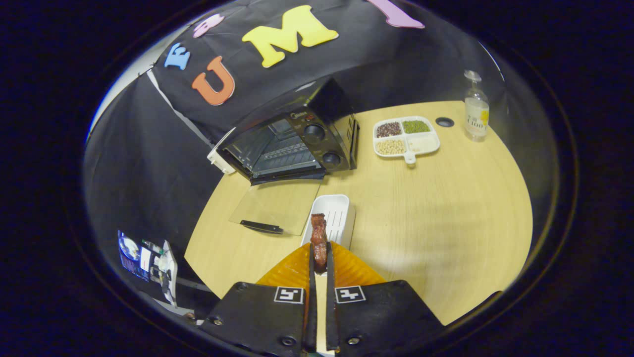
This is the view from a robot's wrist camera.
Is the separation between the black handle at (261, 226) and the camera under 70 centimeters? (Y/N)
Y
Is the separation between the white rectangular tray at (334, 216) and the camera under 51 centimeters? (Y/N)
Y
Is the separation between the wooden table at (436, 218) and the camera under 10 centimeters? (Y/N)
N
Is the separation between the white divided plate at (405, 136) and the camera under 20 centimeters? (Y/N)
N
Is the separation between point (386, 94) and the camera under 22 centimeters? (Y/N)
N
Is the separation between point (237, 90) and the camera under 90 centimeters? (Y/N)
Y
